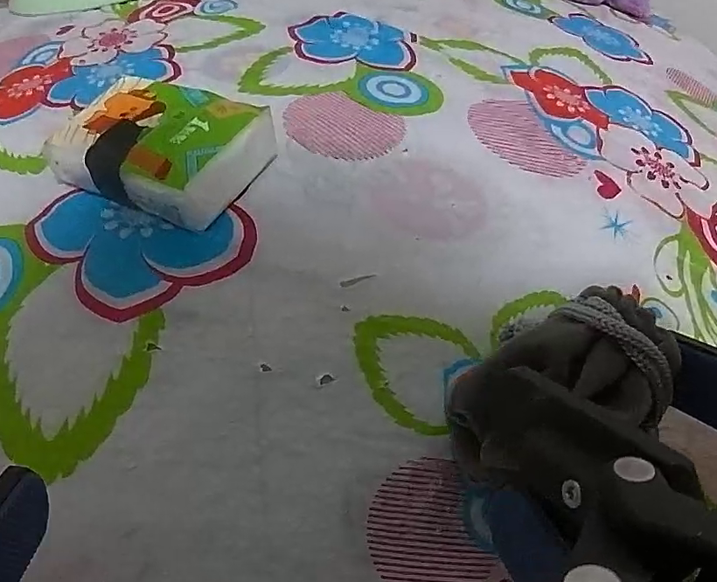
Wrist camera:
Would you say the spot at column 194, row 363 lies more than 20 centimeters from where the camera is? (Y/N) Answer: N
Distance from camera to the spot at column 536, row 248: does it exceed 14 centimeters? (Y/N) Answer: Y
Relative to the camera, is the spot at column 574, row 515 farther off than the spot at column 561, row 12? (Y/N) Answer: N
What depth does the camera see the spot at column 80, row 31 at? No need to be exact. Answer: around 29 centimeters
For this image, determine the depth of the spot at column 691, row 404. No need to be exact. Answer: around 12 centimeters
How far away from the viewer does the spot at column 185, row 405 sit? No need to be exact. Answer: around 14 centimeters
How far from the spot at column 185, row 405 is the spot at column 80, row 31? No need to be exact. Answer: around 29 centimeters
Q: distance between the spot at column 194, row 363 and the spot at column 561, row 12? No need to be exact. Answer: around 42 centimeters
